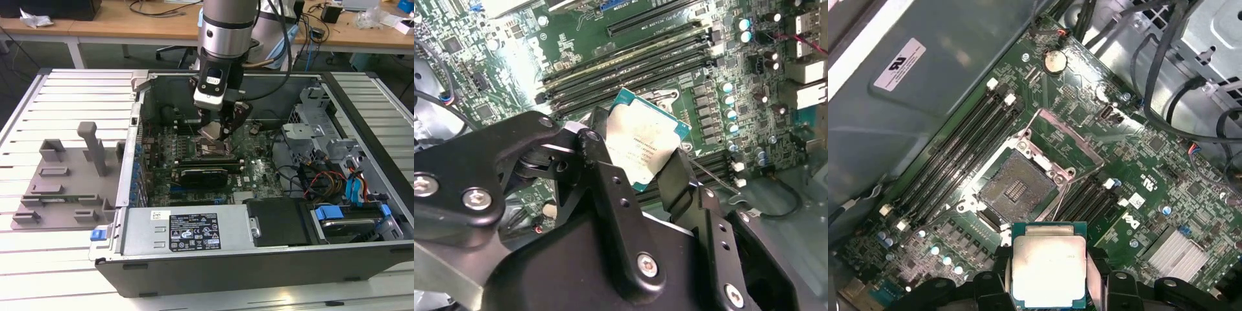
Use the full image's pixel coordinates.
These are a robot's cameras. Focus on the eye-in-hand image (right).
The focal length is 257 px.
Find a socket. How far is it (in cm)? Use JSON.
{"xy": [1016, 188], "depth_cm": 24.3}
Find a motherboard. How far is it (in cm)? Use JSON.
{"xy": [1151, 170], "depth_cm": 24.7}
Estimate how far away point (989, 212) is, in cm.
24.4
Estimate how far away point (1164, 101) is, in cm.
25.6
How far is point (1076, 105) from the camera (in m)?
0.242
